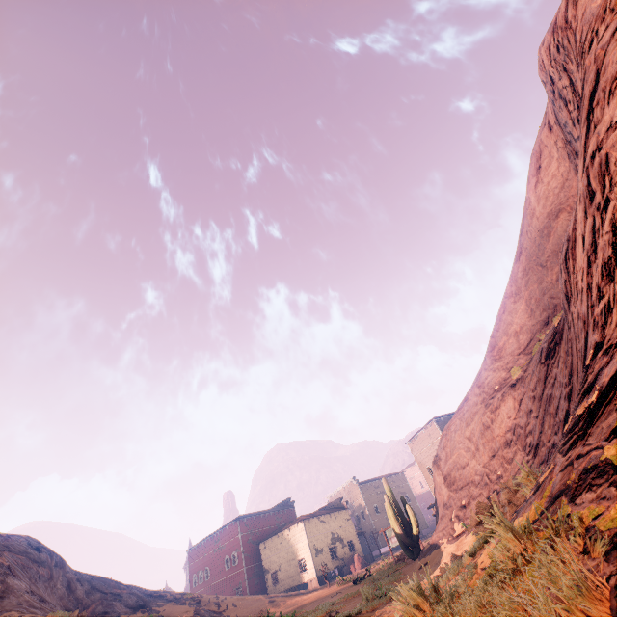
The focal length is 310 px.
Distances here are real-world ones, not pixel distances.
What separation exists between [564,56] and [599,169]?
6.20 m

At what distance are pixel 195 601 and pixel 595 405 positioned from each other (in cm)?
3964

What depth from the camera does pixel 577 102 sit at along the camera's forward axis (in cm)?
774

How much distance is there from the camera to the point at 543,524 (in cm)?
249

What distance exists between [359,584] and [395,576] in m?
6.03

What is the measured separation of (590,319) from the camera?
4.59 m

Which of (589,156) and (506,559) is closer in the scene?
(506,559)

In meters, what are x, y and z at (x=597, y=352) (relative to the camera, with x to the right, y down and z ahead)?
(3.71, 0.56, 3.97)

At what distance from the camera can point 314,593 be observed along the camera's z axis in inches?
1092

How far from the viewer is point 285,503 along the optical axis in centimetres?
5719

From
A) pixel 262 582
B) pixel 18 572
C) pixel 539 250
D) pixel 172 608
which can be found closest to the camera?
pixel 539 250

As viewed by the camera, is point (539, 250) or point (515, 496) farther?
point (539, 250)

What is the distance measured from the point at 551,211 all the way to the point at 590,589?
15.3 m

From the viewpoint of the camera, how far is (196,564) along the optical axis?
5178 cm

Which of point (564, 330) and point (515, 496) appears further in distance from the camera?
point (564, 330)

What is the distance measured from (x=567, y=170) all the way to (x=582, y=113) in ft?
28.7

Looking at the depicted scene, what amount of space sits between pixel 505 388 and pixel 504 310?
16.7ft

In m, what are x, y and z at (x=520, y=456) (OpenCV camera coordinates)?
(7.56, 5.28, 11.02)

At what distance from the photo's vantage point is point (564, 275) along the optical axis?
6.37m

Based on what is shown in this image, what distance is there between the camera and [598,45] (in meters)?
4.66

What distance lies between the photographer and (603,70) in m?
4.28

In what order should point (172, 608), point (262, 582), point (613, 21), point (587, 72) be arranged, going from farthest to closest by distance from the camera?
1. point (262, 582)
2. point (172, 608)
3. point (587, 72)
4. point (613, 21)

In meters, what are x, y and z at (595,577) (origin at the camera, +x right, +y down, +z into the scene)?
(1.39, 1.31, 1.50)
